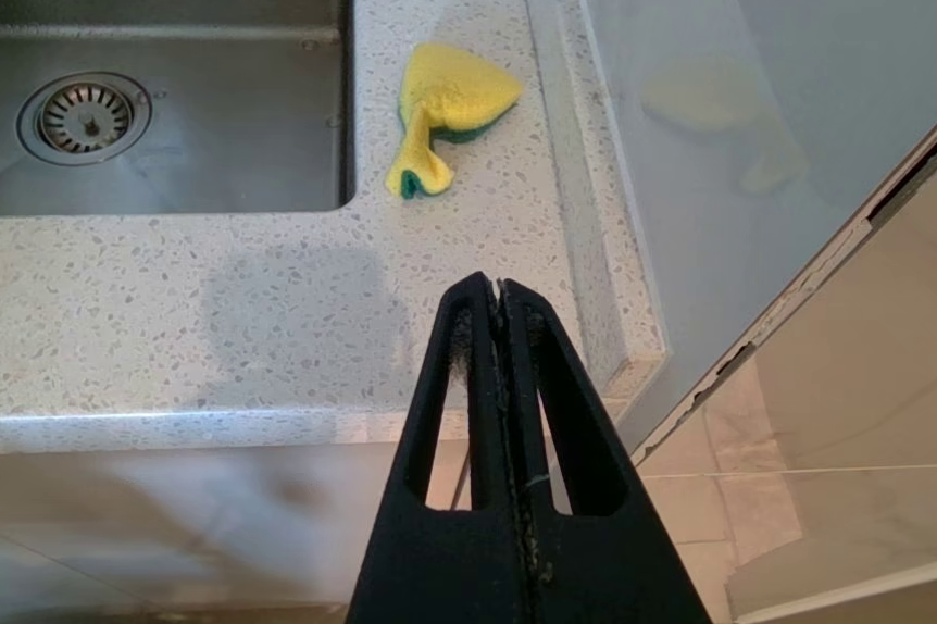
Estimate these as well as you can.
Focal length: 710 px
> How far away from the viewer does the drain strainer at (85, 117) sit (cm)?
about 63.5cm
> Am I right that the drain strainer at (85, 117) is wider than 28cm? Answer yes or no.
no
